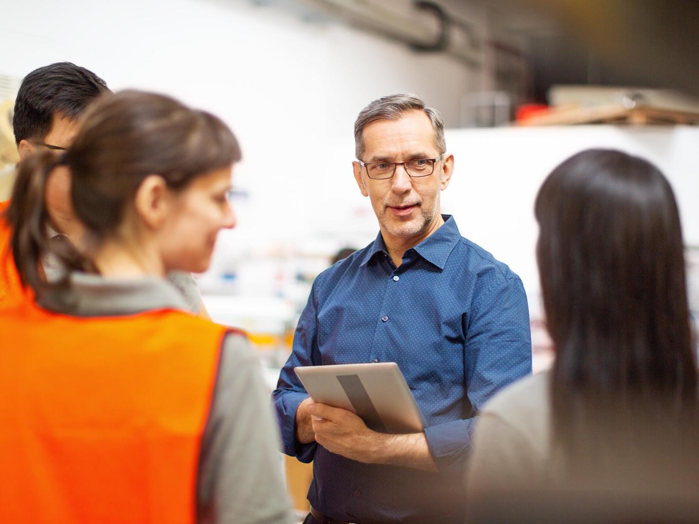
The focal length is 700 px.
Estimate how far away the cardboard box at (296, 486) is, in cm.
334.2
